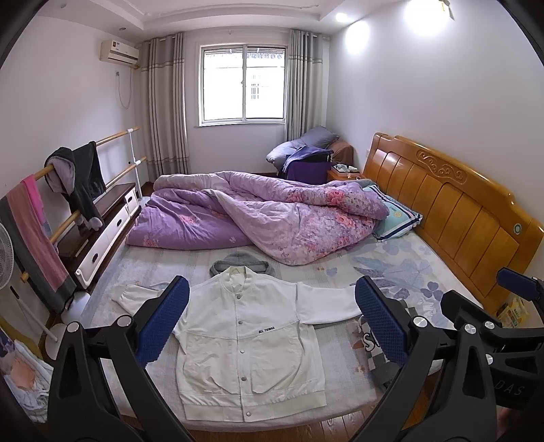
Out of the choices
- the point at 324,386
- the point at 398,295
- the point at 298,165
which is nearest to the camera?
the point at 324,386

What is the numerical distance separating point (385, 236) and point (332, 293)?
0.771 metres

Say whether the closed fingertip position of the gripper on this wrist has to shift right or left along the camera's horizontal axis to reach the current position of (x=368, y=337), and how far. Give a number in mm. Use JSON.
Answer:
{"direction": "right", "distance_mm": 464}

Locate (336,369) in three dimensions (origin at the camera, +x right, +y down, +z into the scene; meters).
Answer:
(0.300, 0.672, 0.727)

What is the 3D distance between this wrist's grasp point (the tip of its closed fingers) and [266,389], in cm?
82.1

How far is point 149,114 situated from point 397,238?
443.3 centimetres

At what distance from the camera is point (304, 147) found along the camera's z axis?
314.5 centimetres

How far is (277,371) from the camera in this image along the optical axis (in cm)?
71.5

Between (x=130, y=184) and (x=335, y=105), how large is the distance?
3857mm

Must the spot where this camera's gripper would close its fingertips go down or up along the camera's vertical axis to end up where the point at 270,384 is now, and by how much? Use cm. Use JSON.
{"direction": "down", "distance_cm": 63.2}

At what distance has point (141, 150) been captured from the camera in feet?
11.249

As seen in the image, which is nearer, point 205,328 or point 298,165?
point 205,328

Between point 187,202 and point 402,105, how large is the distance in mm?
2455

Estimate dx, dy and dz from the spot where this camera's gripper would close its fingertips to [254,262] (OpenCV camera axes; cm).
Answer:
(-9.5, 22.3, 114.7)

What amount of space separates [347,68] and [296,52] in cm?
108.9

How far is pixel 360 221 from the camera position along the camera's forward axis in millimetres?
1454

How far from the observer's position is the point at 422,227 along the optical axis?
1522 millimetres

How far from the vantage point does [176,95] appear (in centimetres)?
312.9

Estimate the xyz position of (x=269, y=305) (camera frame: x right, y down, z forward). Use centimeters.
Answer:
(0.1, 44.0, 102.0)

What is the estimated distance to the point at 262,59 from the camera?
321.5cm

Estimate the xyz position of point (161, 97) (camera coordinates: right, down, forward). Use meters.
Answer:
(-2.093, -2.388, 3.090)

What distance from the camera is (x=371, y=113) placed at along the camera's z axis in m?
2.338

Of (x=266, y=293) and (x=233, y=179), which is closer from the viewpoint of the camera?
(x=266, y=293)

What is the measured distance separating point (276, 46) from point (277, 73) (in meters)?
0.640

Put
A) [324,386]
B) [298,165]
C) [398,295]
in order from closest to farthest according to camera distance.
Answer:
[324,386], [398,295], [298,165]

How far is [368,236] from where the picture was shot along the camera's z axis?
1.557 metres

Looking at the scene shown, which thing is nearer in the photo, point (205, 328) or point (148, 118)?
point (205, 328)
